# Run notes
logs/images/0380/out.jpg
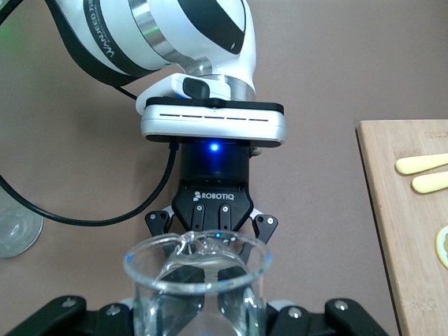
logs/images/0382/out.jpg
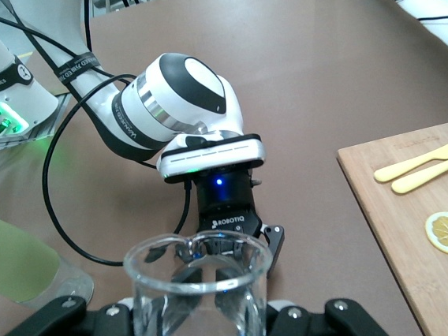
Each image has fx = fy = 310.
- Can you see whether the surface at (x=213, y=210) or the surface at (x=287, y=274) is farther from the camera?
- The surface at (x=287, y=274) is further away.
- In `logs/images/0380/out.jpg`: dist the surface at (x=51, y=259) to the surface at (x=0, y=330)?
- Roughly 8.2 cm.
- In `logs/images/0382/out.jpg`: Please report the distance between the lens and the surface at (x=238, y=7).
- The depth is 102.1 cm.
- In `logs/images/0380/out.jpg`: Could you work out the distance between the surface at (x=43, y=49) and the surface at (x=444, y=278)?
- Estimated: 67.0 cm.
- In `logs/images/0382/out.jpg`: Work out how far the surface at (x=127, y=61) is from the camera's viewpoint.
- About 94.5 cm.
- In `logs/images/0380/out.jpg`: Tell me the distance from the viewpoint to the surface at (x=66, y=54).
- Estimated at 52.1 cm.
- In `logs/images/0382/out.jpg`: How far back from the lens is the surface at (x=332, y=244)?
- Its depth is about 41.6 cm.
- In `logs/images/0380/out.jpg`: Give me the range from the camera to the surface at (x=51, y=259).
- Maybe 36.6 cm.
